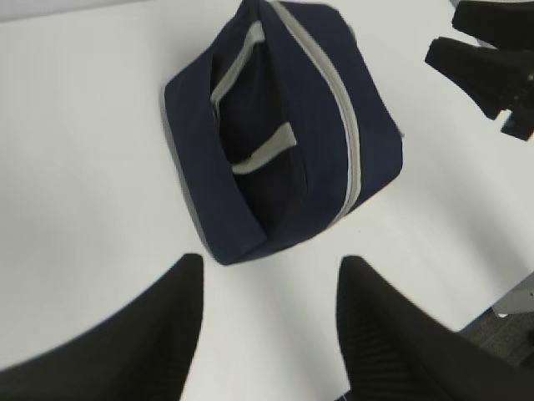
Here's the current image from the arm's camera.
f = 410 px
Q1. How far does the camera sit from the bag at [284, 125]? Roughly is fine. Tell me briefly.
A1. It's about 330 millimeters away.

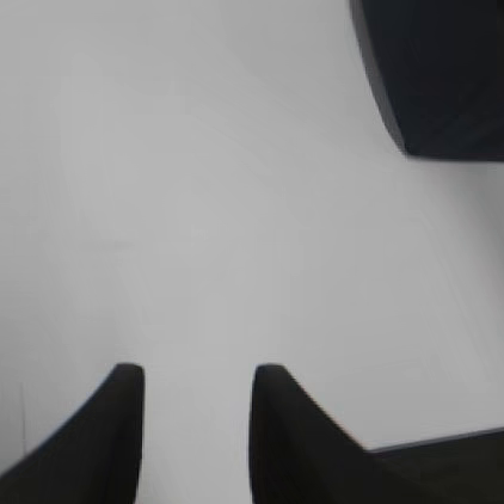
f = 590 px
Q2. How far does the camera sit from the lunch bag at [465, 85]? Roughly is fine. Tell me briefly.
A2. It's about 385 millimeters away.

